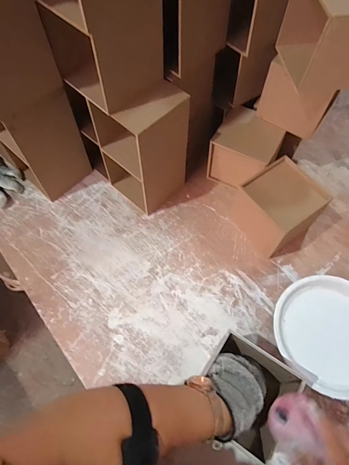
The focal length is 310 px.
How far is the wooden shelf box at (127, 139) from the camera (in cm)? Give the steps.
Opposite edges: (147, 91), (147, 214)
Physical size ≈ 22.3 cm
Apparent size = 214 − 91 = 123 px
Distance from the camera = focal length × physical size / apparent size = 310 × 22.3 / 123 = 56.2 cm
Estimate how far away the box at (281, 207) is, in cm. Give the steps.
Opposite edges: (243, 232), (312, 179)
Physical size ≈ 15.7 cm
Apparent size = √((312 − 243)² + (232 − 179)²) = 87 px
Distance from the camera = focal length × physical size / apparent size = 310 × 15.7 / 87 = 55.9 cm
